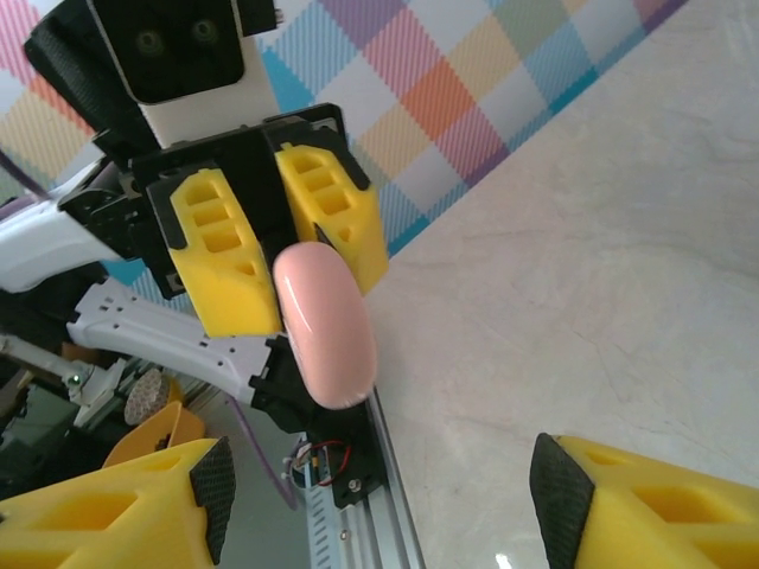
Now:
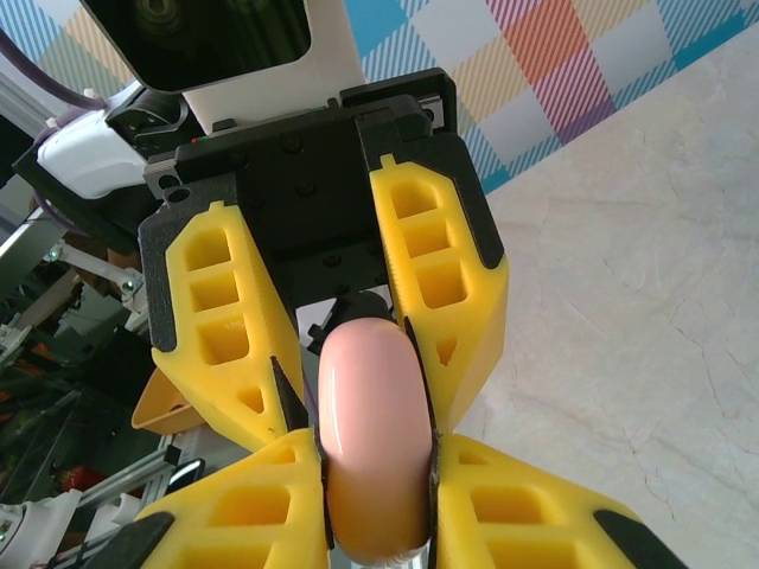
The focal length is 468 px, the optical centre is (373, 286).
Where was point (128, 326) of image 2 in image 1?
[78, 422]
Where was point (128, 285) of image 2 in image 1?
[74, 379]
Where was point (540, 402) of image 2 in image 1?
[471, 420]
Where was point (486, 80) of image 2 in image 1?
[393, 141]
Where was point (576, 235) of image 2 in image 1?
[487, 265]
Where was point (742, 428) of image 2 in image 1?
[635, 409]
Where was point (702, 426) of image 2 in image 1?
[604, 413]
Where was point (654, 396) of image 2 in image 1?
[564, 395]
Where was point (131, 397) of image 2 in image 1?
hidden
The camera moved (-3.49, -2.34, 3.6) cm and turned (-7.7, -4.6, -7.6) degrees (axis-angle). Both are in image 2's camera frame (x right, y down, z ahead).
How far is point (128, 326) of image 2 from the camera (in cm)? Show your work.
Same point in image 1: (78, 422)
Lens distortion: small
With the camera's turn undone = (78, 422) rotated by (7.7, 4.6, 7.6) degrees = (124, 317)
Parallax in y = 317 − 326 = -9 px, too small to triangulate
Estimated depth ≈ 133.3 cm
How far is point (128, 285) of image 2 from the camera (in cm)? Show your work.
Same point in image 1: (74, 379)
Lens distortion: small
With the camera's turn undone = (74, 379) rotated by (7.7, 4.6, 7.6) degrees = (122, 277)
Parallax in y = 277 − 285 = -8 px, too small to triangulate
Estimated depth ≈ 127.3 cm
